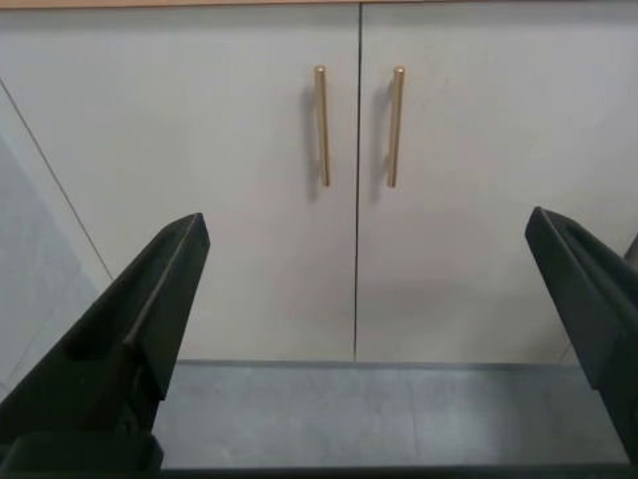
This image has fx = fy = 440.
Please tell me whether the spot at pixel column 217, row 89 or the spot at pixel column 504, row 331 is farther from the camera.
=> the spot at pixel column 504, row 331
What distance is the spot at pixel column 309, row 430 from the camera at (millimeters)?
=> about 844 mm
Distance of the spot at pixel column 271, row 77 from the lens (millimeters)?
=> about 454 mm
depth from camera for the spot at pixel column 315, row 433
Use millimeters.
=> about 840 mm
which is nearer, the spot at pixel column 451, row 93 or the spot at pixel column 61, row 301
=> the spot at pixel column 451, row 93
